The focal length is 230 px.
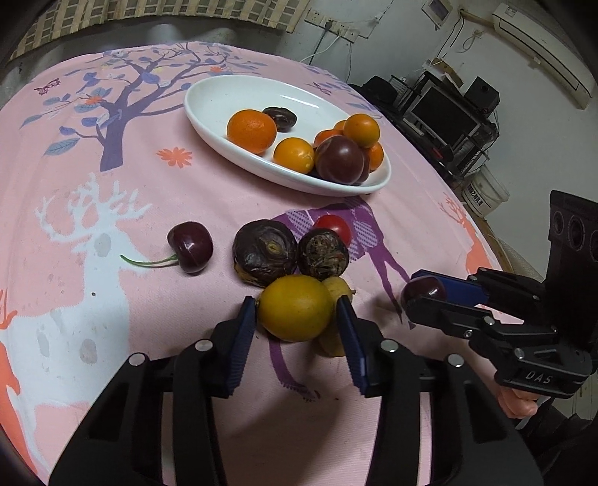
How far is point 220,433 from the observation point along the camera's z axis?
84mm

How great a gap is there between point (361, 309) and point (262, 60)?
2.070ft

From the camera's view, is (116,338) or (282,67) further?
(282,67)

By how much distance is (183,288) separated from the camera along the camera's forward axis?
0.397 feet

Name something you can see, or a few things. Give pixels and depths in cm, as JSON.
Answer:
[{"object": "stemmed cherry", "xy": [190, 247], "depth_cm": 11.5}, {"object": "white plate", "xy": [224, 101], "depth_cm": 24.0}, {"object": "red tomato", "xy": [334, 226], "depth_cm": 16.4}, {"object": "round yellow fruit", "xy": [295, 312], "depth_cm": 10.9}, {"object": "screen", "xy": [440, 116], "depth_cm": 107.7}]

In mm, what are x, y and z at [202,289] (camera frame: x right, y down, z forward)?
(-55, 25, 126)

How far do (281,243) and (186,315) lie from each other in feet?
0.235

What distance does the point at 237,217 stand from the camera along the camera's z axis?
161 millimetres

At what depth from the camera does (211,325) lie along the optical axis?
11.7cm

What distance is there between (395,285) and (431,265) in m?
0.077

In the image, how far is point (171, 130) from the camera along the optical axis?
0.610ft

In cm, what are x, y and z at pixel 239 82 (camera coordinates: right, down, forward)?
(-8.0, -23.3, 25.9)

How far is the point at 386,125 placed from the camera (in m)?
0.443

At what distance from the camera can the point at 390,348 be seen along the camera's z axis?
0.074 metres

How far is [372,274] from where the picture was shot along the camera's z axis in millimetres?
189

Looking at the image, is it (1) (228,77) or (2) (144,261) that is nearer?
(2) (144,261)

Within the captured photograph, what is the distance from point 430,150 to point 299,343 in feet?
3.658
